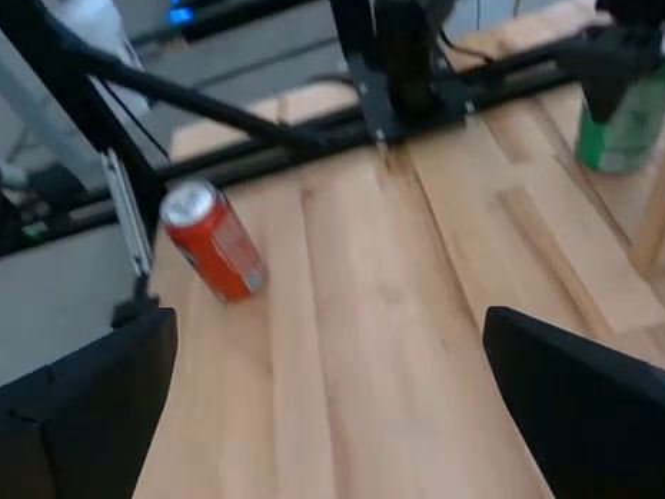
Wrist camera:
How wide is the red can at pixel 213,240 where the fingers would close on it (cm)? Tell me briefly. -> A gripper closing on the red can at pixel 213,240 needs an opening of about 6.2cm.
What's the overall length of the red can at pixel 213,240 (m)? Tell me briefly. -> The maximum extent of the red can at pixel 213,240 is roughly 0.131m.
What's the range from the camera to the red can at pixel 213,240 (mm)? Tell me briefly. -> The camera is separated from the red can at pixel 213,240 by 422mm.
